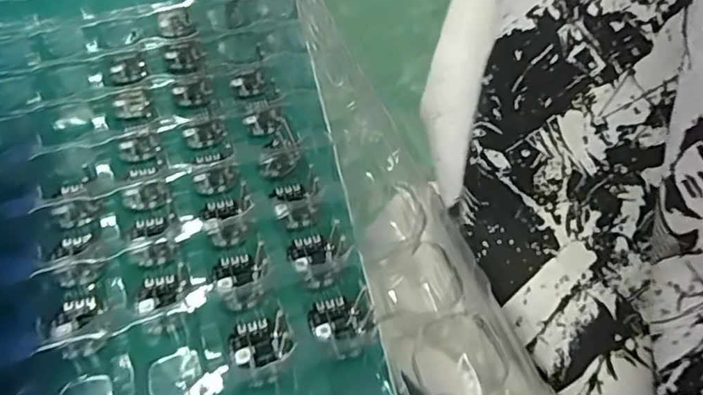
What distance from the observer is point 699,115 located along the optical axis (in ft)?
0.534

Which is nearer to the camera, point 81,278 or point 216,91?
point 81,278

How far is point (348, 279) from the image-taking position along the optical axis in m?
0.222

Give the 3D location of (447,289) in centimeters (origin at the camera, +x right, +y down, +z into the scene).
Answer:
(3.8, 3.6, 21.9)

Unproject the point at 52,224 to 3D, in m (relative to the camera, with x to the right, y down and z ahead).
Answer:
(-0.133, 0.012, 0.228)

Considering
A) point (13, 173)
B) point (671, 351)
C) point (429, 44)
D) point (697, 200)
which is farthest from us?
point (429, 44)

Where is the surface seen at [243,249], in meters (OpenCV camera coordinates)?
(-0.048, 0.022, 0.231)

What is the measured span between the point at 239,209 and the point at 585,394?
18.1 cm

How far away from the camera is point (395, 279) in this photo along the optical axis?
0.223 m

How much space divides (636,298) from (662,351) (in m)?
0.049

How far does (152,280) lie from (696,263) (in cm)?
19.6

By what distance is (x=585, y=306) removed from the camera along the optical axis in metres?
0.258

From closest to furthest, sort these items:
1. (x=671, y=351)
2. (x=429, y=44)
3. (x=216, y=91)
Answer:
(x=671, y=351) → (x=216, y=91) → (x=429, y=44)

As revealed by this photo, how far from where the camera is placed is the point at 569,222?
0.251 meters

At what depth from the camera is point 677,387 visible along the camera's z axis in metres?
0.209

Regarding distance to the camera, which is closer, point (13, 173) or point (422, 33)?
point (13, 173)

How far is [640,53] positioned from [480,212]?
93 mm

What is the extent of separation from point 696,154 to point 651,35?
0.209 ft

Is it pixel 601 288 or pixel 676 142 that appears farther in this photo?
pixel 601 288

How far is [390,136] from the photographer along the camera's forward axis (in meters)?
0.268

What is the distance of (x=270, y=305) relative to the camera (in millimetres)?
213

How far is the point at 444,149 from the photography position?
0.292 meters

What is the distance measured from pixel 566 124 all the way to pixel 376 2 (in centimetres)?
142.4
